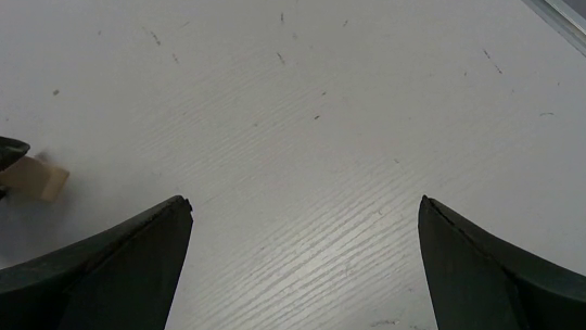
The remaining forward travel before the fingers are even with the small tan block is 13.2 centimetres.
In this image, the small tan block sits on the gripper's left.
